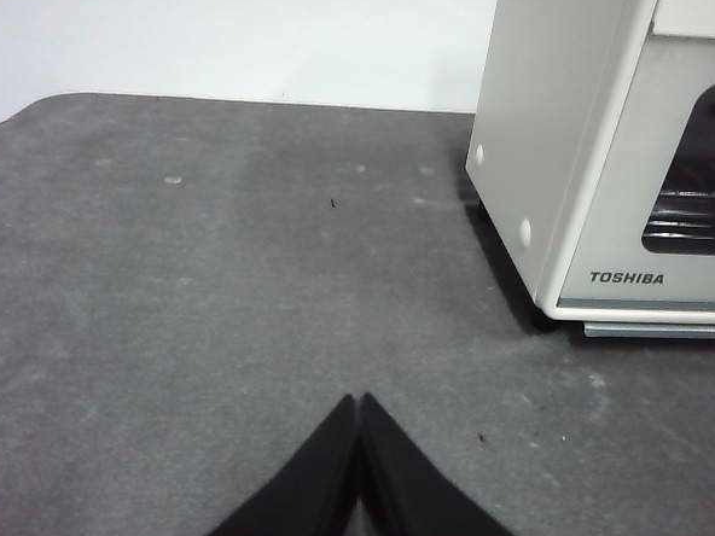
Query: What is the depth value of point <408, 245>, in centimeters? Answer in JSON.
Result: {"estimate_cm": 42}
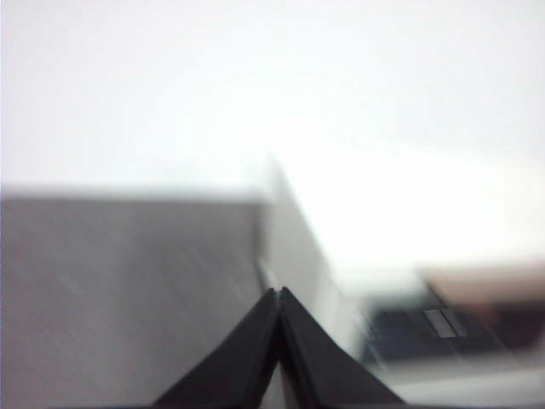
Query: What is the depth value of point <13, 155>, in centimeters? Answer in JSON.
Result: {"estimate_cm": 66}
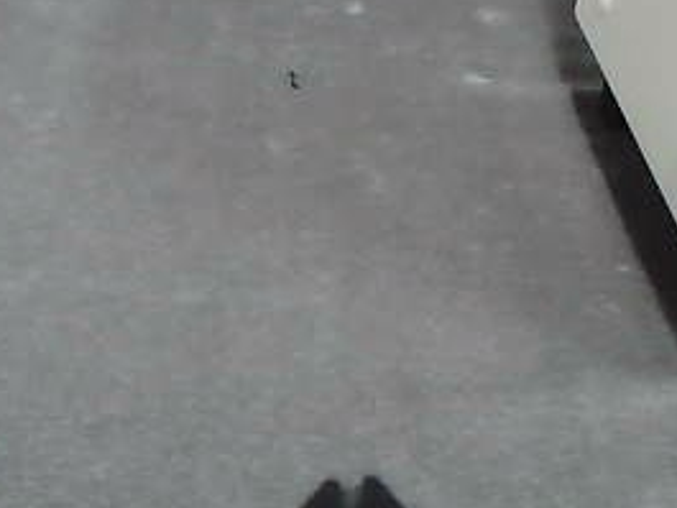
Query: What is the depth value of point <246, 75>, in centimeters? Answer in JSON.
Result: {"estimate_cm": 47}
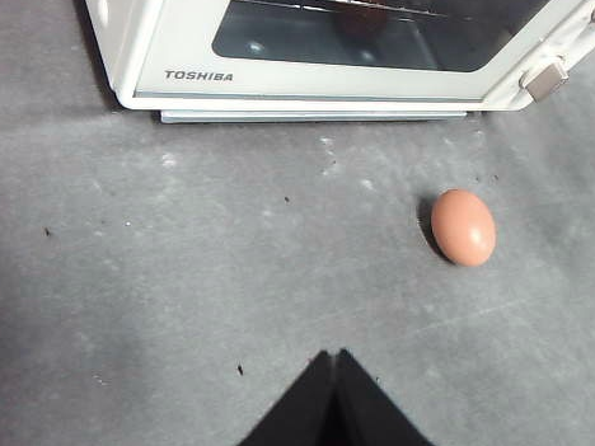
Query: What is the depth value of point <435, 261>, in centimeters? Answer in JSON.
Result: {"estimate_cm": 42}
